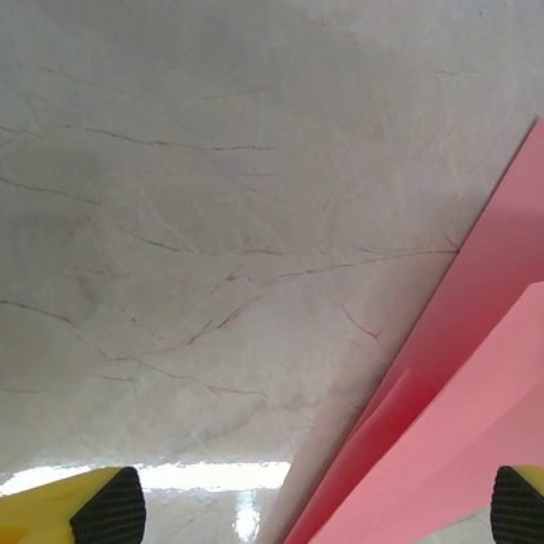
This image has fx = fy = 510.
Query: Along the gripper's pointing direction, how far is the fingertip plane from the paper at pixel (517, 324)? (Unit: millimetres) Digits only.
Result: 66
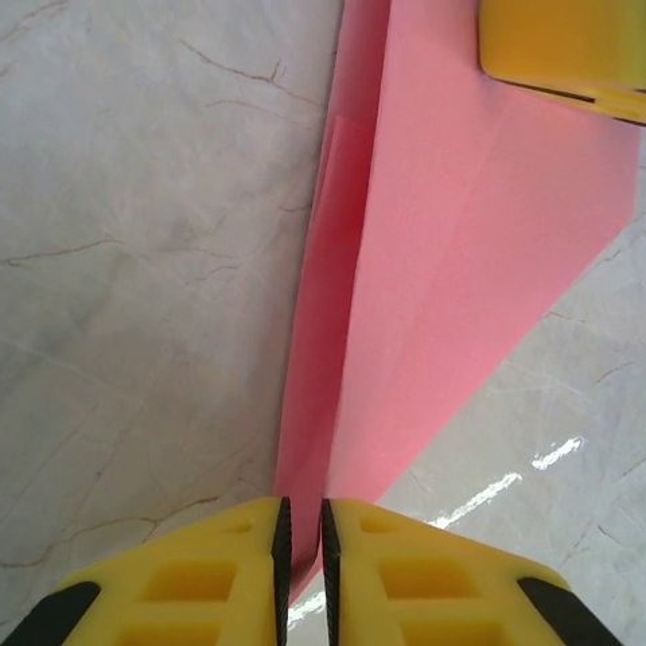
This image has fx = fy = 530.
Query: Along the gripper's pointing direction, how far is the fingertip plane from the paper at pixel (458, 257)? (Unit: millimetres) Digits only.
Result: 43
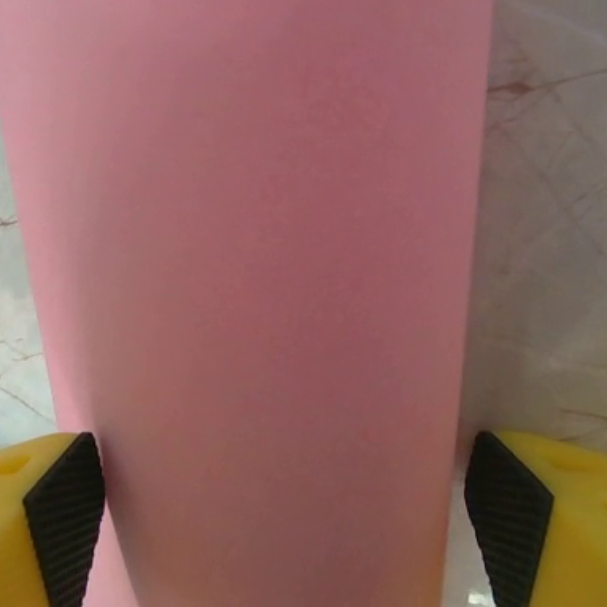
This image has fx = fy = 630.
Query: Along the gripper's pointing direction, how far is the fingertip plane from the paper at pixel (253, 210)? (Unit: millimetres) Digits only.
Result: 6
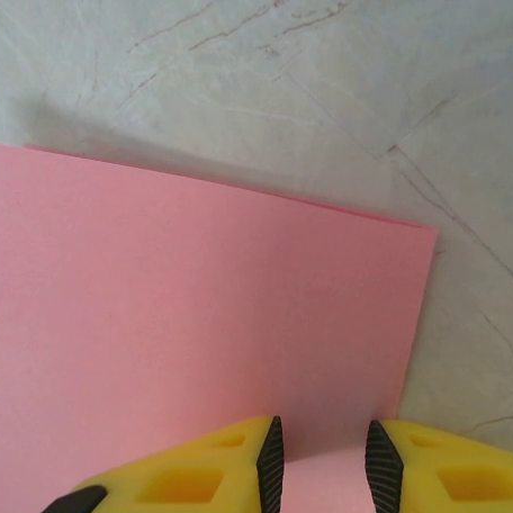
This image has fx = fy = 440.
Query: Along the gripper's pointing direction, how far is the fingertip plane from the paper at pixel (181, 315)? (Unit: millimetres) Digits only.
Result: 15
